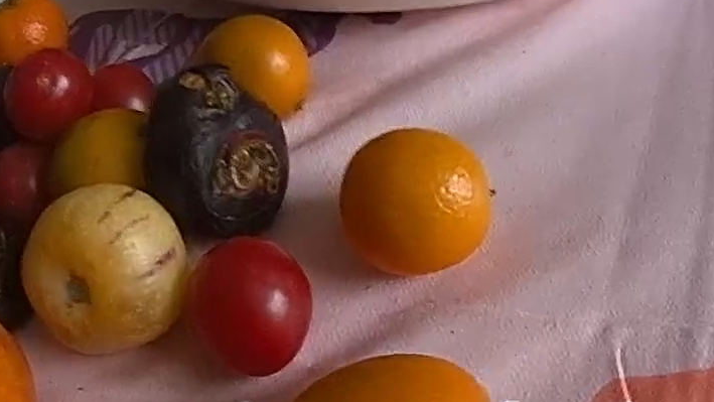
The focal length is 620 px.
Q1. Which direction, left or right, would the pale yellow striped fruit at pixel (104, 269) need to go to end up on the other side of the red tomato at pixel (249, 304) as seen by the camera?
A1. right

Q2. To approach the pale yellow striped fruit at pixel (104, 269) from the side away from the red tomato at pixel (249, 304), do I come in from the right or left, in the camera view?
A2. left

